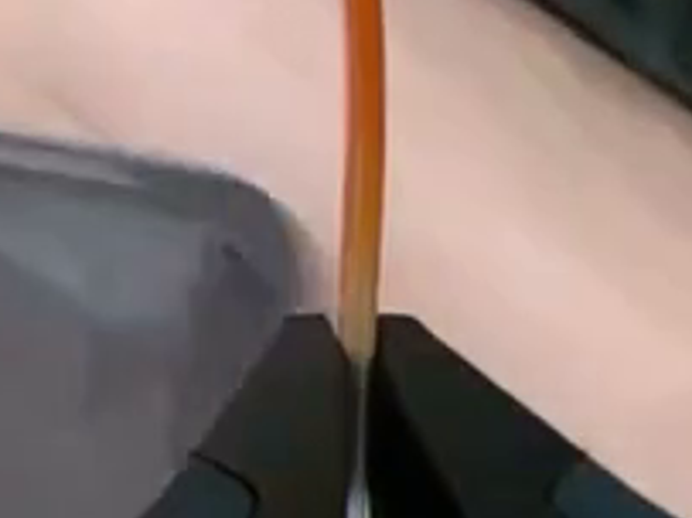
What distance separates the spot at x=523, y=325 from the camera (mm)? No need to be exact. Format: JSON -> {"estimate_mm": 306}
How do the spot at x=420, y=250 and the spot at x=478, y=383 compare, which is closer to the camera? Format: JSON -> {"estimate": "spot at x=478, y=383"}
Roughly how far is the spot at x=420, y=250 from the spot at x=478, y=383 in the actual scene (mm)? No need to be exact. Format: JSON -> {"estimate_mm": 213}
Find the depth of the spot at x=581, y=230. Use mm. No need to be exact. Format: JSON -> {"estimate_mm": 307}
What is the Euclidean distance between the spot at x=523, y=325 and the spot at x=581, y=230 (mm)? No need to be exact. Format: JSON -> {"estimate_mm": 30}
